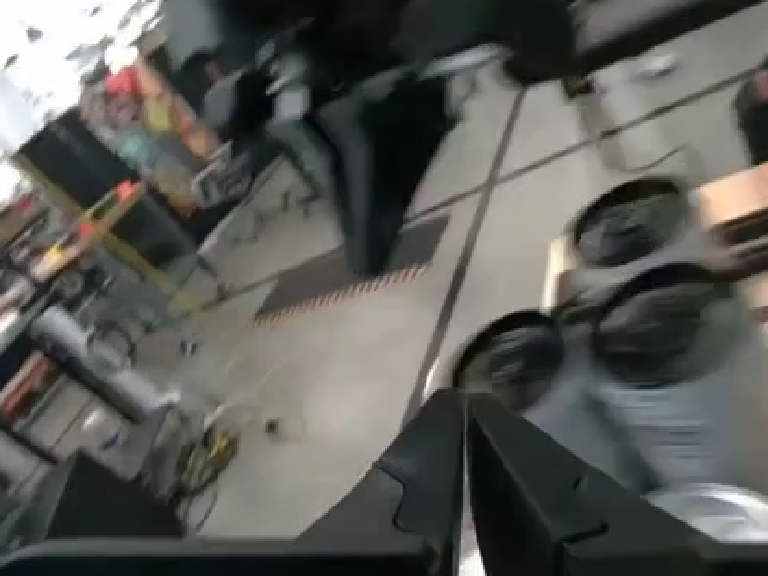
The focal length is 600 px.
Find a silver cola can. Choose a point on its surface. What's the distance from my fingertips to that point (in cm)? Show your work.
Where the fingertips would meet: at (464, 416), depth: about 11.0 cm
Silver cola can: at (681, 352), depth: about 17.9 cm
Forward = object depth - fingertip depth = 17.9 - 11.0 = 6.9 cm
Right of the fingertips: about 7.2 cm
Down from the fingertips: about -0.7 cm
Total distance = sqrt(forward^2 + right^2 + down^2) = sqrt(6.9^2 + 7.2^2 + (-0.7)^2) = 10.0 cm
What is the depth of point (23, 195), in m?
4.209
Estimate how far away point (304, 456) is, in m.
2.357
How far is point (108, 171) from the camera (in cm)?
445.2
